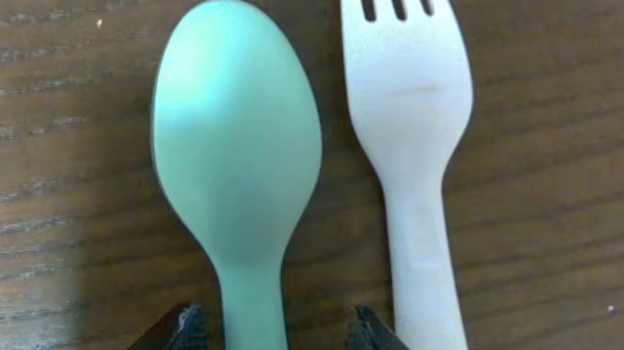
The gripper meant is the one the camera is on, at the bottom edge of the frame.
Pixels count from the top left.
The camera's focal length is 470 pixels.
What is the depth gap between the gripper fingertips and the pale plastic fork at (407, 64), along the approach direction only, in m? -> The fingertips would come level with the pale plastic fork at (407, 64) after a forward move of 0.026 meters.
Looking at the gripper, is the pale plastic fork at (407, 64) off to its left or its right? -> The lateral correction needed for the pale plastic fork at (407, 64) is to the right.
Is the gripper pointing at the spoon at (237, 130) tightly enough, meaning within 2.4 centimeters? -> no
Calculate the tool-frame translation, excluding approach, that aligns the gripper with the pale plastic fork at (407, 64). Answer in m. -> In the gripper's own frame, pointing the fingers straight at the pale plastic fork at (407, 64) calls for a shift of 0.029 meters right and 0.051 meters up.
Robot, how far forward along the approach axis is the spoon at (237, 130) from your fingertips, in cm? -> In the gripper's forward direction, the gap from the tips to the spoon at (237, 130) measures 1.4 centimeters.
